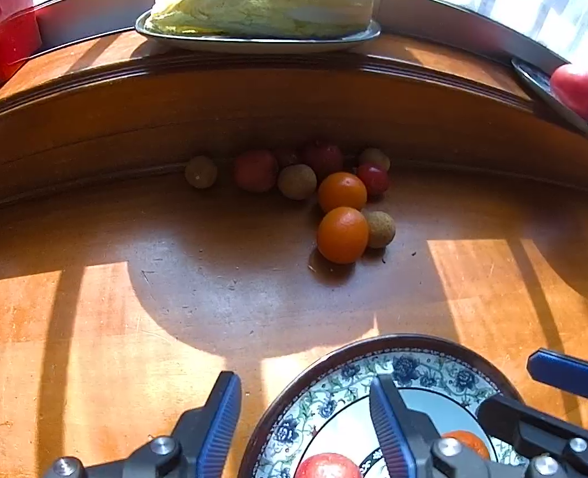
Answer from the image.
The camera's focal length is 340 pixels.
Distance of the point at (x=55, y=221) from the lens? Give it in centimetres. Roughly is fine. The point at (x=55, y=221) sits about 22 cm away.
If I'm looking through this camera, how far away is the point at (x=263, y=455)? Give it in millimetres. The camera is 131 mm from the point at (x=263, y=455).
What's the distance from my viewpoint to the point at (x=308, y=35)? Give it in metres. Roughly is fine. That's 0.19 m.
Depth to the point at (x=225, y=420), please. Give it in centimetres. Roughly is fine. Estimated at 9 cm.
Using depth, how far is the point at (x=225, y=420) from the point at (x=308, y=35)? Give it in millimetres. Estimated: 214 mm.
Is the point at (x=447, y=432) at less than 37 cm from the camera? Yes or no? yes
